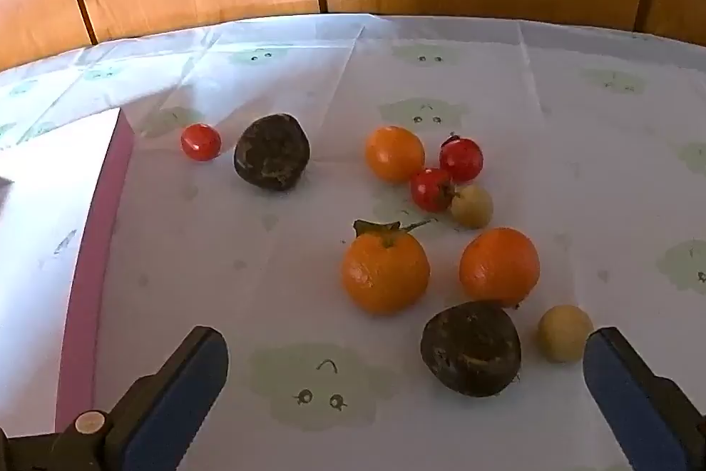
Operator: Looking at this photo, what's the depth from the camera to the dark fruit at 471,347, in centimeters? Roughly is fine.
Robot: 18 centimeters
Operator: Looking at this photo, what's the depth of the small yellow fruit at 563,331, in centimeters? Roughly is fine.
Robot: 19 centimeters
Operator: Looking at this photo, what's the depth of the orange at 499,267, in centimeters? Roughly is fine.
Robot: 20 centimeters
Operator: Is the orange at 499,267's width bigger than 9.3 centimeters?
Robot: No
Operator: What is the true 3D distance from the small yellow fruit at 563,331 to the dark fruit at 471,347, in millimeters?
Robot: 46 millimeters
